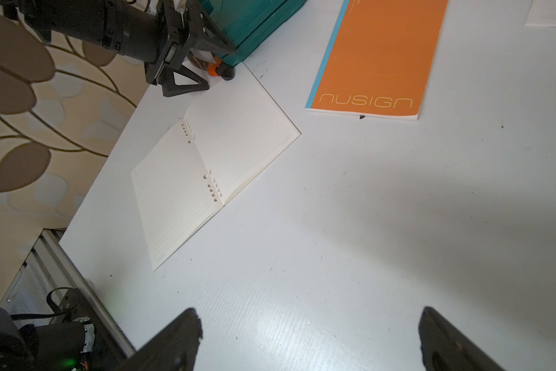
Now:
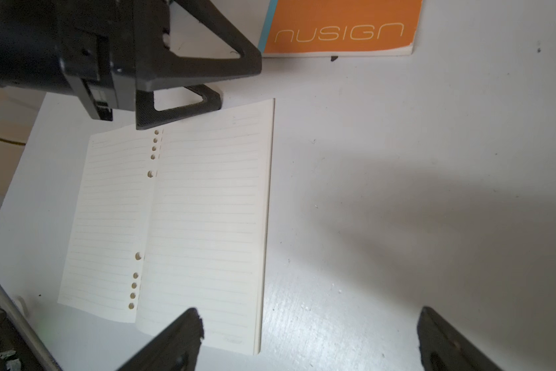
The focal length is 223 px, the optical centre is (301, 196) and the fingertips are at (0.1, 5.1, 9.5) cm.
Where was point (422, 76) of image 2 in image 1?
[424, 136]
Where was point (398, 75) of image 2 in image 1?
[407, 134]
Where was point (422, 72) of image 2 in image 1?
[424, 134]
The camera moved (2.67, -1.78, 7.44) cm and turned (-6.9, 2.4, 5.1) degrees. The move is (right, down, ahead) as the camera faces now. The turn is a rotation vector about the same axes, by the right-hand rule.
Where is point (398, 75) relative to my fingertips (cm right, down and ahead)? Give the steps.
In image 1: (407, 134)
Lens distortion: small, but non-square pixels can throw off triangulation
Estimated depth ≈ 18.2 cm
Right of the camera ≈ 7.9 cm
Down from the camera ≈ -9.2 cm
From the fingertips = (right, down, depth) - fingertips = (7.9, -9.2, 18.2) - (0.1, 5.1, 9.5) = (7.8, -14.3, 8.7) cm
Would the fingertips close on that exact spot? no
